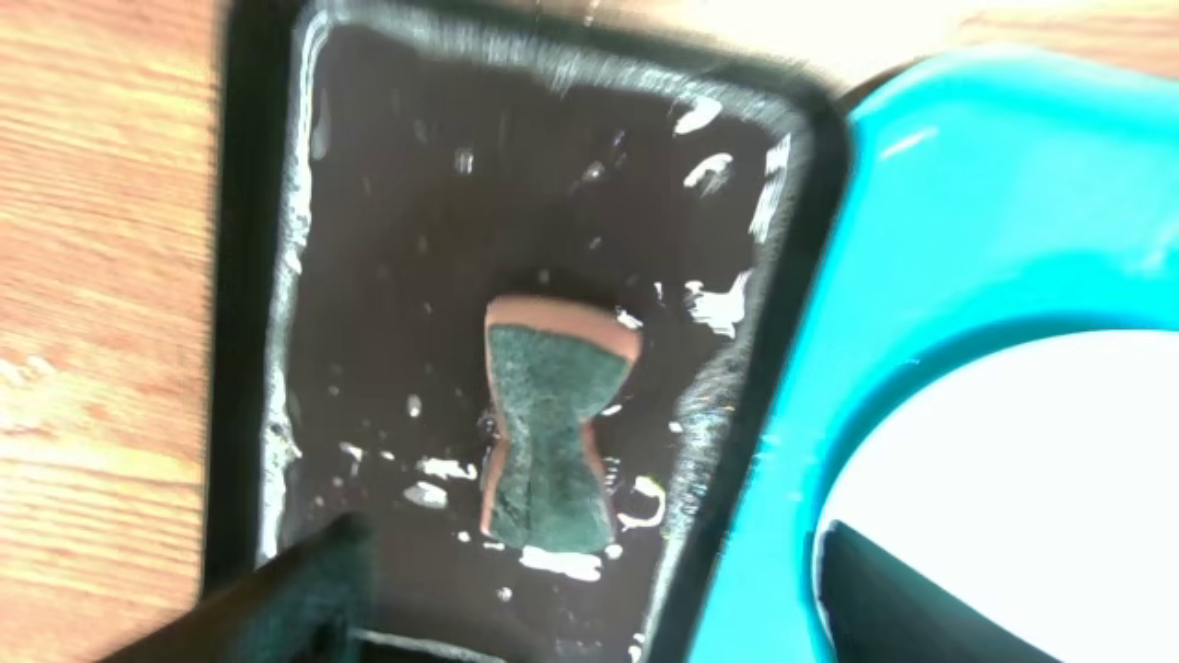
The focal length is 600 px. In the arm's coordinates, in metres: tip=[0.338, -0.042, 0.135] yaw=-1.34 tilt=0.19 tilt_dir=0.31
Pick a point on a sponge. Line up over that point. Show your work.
Sponge: at (562, 350)
Where the gripper would land: (594, 345)
Offset right in the picture ≈ -0.011 m
Offset up in the picture ≈ -0.002 m
Picture right, in the arm's axes = (cos(yaw), sin(yaw)) = (cos(-1.34), sin(-1.34)) = (0.229, -0.973)
Picture up, in the arm's axes = (-sin(yaw), cos(yaw)) = (0.973, 0.229)
Move = offset right × picture right + offset up × picture up = -0.011 × (0.229, -0.973) + (-0.002) × (0.973, 0.229) = (-0.004, 0.010) m
New position = tip + move = (0.338, -0.042) + (-0.004, 0.010) = (0.334, -0.032) m
Distance to move = √((-0.004)² + 0.010²) = 0.011 m
Already lined up (within 0.02 m)? 0.011 < 0.02, so yes
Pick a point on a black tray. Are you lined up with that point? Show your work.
Black tray: at (227, 558)
Where the gripper would land: (594, 345)
Offset right in the picture ≈ -0.145 m
Offset up in the picture ≈ -0.093 m
Picture right, in the arm's axes = (cos(yaw), sin(yaw)) = (cos(-1.34), sin(-1.34)) = (0.229, -0.973)
Picture up, in the arm's axes = (-sin(yaw), cos(yaw)) = (0.973, 0.229)
Move = offset right × picture right + offset up × picture up = -0.145 × (0.229, -0.973) + (-0.093) × (0.973, 0.229) = (-0.124, 0.120) m
New position = tip + move = (0.338, -0.042) + (-0.124, 0.120) = (0.214, 0.078) m
Distance to move = √((-0.124)² + 0.120²) = 0.173 m
Lined up (within 0.02 m)? 0.173 ≥ 0.02, so no
